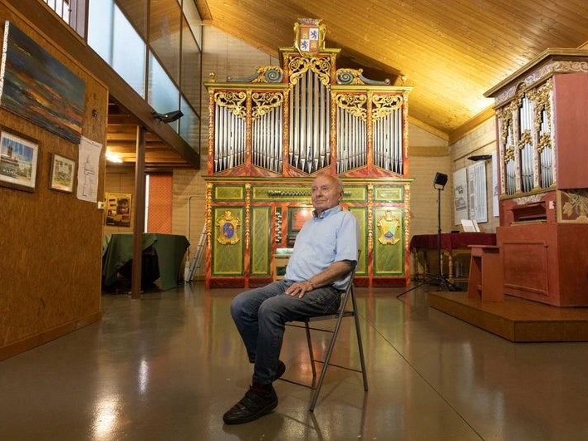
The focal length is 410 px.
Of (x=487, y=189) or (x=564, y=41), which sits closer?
(x=564, y=41)

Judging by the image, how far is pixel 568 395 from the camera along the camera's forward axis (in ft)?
6.46

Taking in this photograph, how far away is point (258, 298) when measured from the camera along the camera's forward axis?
6.49ft

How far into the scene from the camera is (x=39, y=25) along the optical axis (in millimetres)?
2953

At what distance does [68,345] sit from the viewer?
2.95 m

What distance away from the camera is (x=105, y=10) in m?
4.29

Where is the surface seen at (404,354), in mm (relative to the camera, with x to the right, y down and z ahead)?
(753, 909, 2769)

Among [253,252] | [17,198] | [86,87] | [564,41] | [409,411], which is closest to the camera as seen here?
[409,411]

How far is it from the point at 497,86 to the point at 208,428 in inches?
200

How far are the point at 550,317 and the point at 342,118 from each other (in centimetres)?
510

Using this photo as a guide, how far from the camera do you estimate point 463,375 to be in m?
2.29

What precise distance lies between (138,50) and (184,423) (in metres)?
5.02

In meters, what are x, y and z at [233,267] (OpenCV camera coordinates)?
(-1.06, 0.82, 7.16)

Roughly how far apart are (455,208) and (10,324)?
8049mm

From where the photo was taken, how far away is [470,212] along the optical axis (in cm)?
791

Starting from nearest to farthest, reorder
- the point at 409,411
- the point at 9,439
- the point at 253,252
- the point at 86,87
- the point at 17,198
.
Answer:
the point at 9,439
the point at 409,411
the point at 17,198
the point at 86,87
the point at 253,252

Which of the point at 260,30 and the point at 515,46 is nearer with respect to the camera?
the point at 515,46

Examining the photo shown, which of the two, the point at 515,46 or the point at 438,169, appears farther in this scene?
the point at 438,169

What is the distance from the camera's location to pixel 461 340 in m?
3.17

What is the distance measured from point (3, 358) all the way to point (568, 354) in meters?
3.68

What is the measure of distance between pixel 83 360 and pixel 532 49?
19.2ft

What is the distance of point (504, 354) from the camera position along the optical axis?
9.03 ft

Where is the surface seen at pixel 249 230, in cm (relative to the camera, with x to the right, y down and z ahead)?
(-78, 18, 717)
